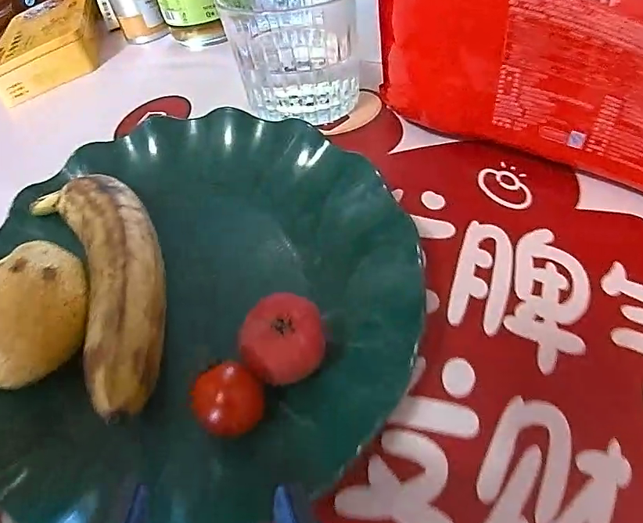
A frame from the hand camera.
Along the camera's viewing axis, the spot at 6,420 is 0.177 metres out.
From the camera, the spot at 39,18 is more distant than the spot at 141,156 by 0.147 metres.
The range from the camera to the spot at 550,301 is 0.219 metres.
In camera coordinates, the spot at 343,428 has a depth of 0.165 metres.
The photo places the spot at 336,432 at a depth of 0.165 metres.
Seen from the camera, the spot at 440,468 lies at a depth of 0.174 metres.
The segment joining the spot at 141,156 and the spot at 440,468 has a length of 0.230 metres.
